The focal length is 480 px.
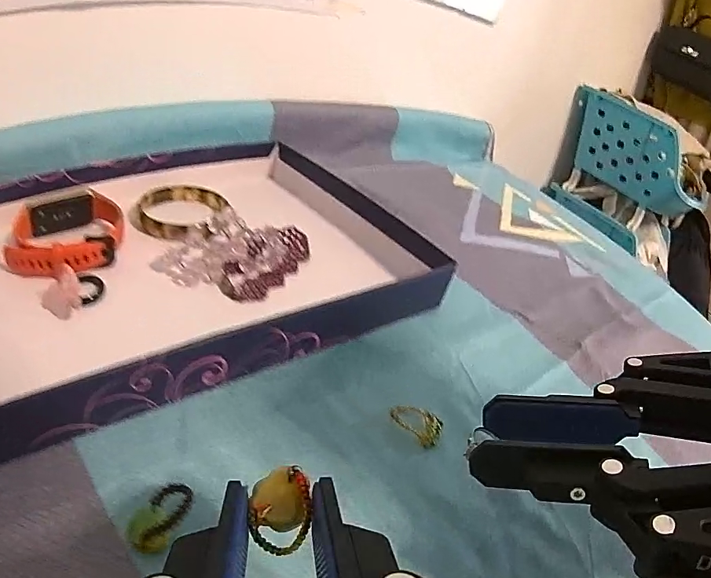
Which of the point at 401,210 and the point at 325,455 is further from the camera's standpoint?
the point at 401,210

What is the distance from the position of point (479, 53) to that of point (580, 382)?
507 millimetres

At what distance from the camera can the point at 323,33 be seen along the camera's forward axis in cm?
44.3

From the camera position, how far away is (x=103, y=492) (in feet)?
0.457

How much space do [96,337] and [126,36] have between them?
0.270m

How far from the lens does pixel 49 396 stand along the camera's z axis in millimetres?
133

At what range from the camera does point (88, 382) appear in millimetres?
143

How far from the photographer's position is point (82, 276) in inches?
8.82

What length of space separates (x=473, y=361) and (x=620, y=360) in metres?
0.127

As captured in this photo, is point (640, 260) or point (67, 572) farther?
point (640, 260)

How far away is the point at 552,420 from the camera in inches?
6.53

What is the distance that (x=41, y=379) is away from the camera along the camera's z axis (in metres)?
0.168

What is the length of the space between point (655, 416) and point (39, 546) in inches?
9.04

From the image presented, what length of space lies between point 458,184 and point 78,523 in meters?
0.454

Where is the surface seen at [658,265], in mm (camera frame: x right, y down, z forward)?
(622, -74, 849)

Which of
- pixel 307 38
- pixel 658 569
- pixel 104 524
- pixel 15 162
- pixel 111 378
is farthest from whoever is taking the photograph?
pixel 307 38

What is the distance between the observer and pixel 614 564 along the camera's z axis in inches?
6.60

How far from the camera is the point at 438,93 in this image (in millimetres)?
595

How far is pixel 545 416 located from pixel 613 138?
840mm

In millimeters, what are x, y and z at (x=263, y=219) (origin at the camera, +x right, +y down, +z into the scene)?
(-60, -48, 319)

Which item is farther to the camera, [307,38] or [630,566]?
[307,38]

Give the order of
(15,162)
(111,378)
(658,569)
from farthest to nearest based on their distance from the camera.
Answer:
(15,162) → (111,378) → (658,569)

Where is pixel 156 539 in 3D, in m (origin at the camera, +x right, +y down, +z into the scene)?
(-0.061, 0.078, 0.127)
